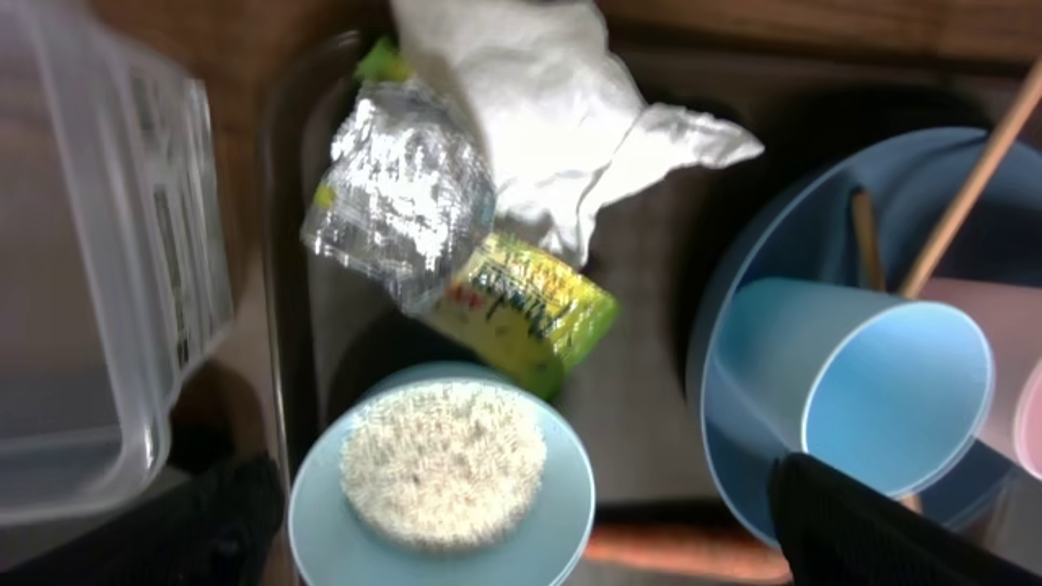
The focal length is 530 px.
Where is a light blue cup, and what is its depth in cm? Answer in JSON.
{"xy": [342, 554], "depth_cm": 22.6}
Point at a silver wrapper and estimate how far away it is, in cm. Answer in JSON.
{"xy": [399, 225], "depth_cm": 20.6}
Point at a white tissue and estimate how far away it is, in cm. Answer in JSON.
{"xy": [580, 145], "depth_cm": 21.0}
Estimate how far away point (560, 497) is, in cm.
23.8
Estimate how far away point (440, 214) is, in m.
0.20
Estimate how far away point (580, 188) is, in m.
0.22
